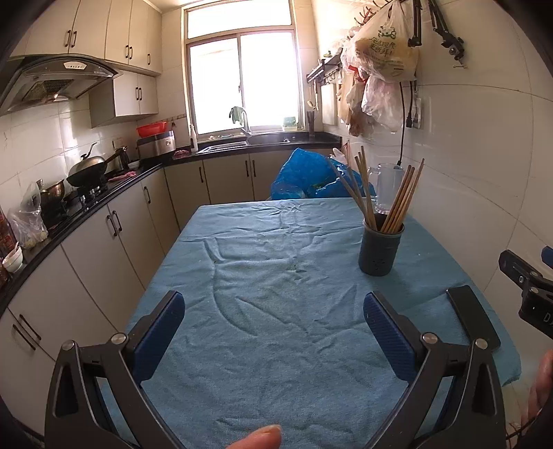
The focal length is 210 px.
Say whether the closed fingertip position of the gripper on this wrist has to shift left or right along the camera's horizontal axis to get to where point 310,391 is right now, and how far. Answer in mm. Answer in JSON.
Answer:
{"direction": "right", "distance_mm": 44}

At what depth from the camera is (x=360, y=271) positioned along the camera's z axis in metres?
0.40

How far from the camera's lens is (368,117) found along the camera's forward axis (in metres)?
0.92

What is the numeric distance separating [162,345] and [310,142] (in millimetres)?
1724

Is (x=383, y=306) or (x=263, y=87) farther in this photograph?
(x=263, y=87)

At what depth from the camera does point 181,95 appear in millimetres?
1679

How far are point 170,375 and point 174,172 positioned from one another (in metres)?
1.64

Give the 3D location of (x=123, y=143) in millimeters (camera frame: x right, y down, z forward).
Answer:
(-1465, -855, 1546)

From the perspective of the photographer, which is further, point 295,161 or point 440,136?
point 295,161

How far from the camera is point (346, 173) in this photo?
811 millimetres

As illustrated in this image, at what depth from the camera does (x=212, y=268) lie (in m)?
0.43

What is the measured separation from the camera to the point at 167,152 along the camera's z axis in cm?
150.5

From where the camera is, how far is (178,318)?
3.90 inches

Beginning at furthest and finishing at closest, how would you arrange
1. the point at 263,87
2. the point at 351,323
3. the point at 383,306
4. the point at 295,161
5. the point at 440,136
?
the point at 263,87 → the point at 295,161 → the point at 440,136 → the point at 351,323 → the point at 383,306

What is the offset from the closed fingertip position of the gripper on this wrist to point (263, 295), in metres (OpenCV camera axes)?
(-0.020, 0.078, 0.230)

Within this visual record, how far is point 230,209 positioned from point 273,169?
1.00 m

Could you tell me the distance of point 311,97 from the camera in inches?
67.05

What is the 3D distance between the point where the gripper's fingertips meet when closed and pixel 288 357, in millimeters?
185

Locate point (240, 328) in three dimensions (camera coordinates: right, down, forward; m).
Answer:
(-0.052, 0.150, 0.300)

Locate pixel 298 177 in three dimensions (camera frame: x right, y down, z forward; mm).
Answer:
(110, -245, 941)

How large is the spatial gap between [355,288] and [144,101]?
2189mm

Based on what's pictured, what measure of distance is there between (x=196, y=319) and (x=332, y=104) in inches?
67.57

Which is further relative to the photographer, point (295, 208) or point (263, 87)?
point (263, 87)

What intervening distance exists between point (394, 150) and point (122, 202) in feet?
4.78

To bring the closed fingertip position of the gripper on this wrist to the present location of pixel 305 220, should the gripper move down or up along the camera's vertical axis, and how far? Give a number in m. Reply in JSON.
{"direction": "up", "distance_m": 0.064}

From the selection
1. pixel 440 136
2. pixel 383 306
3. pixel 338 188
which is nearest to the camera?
pixel 383 306

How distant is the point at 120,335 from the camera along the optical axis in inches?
2.52
